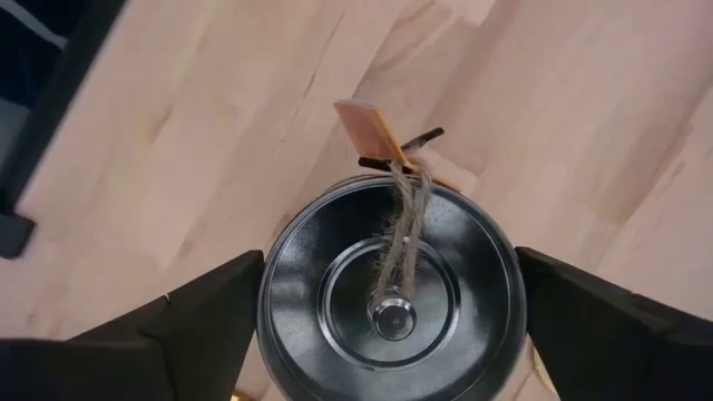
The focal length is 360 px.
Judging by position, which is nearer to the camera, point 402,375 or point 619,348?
point 619,348

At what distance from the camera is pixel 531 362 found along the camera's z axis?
0.745 ft

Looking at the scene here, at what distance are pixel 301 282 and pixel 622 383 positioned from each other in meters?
0.071

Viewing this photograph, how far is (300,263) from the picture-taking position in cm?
9.6

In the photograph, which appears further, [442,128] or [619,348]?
[442,128]

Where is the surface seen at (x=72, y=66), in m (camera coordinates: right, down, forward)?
(-0.174, -0.085, 0.222)

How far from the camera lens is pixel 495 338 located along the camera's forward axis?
0.097 metres

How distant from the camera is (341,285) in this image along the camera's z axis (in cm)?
9.6

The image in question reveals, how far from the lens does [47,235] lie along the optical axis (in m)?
0.228

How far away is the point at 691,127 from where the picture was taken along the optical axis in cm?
21.9

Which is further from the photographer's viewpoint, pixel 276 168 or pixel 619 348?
pixel 276 168

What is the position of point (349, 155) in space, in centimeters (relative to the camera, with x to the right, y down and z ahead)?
(-0.3, -3.0, 22.3)

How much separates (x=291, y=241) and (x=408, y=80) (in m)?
0.158

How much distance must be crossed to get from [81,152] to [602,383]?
27.7cm

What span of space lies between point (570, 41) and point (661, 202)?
0.113 metres

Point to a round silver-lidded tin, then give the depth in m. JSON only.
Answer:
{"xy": [393, 297], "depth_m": 0.093}

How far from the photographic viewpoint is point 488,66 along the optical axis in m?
0.219

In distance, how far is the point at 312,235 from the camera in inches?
3.80
